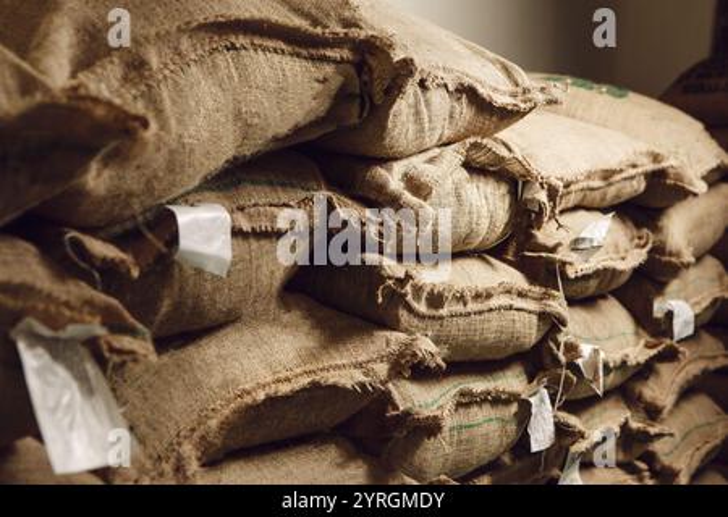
Prompt: So how far away from us is the white paper tag at (x=68, y=395) in this picture?
Response: The depth is 2.28 meters.

Prompt: How far back from the lens is the spot at (x=186, y=377)?
Response: Roughly 2.59 meters from the viewpoint.

Prompt: How far does the camera sit from the jute sack at (x=258, y=383)?
Response: The depth is 2.63 meters.

Prompt: Depth of the spot at (x=313, y=73) from the viewer?
Response: Approximately 2.66 meters.

Prompt: Find the depth of the spot at (x=249, y=42).
Response: Looks like 2.54 meters.

Prompt: How far from the camera would you say the spot at (x=408, y=353) is?
Response: It's 2.84 meters away.

Prompt: If you measured straight from the jute sack at (x=258, y=383) to the white paper tag at (x=68, y=395) with a ruler, what would you get?
Response: I get 0.44 meters.

Prompt: How far is it from the spot at (x=313, y=73) over to the spot at (x=186, y=377)?
Response: It comes to 0.58 meters.

